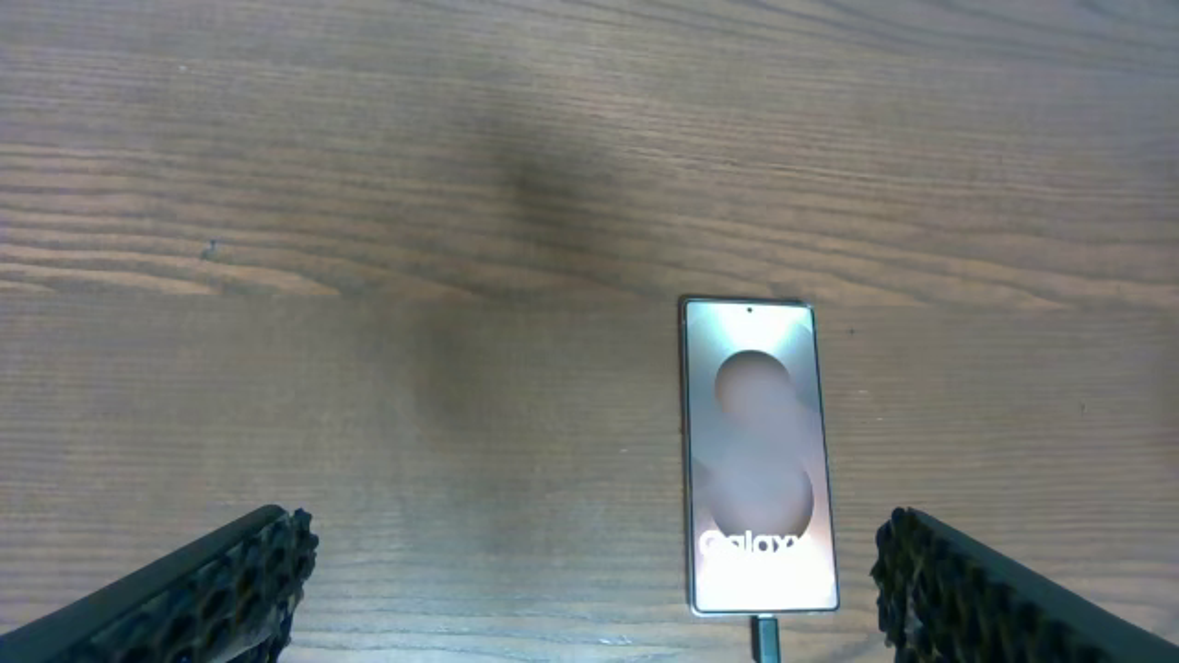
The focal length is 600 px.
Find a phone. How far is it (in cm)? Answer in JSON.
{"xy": [756, 442], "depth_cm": 31.7}
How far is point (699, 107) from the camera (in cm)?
38.2
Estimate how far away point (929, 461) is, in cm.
33.8
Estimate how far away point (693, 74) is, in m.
0.39
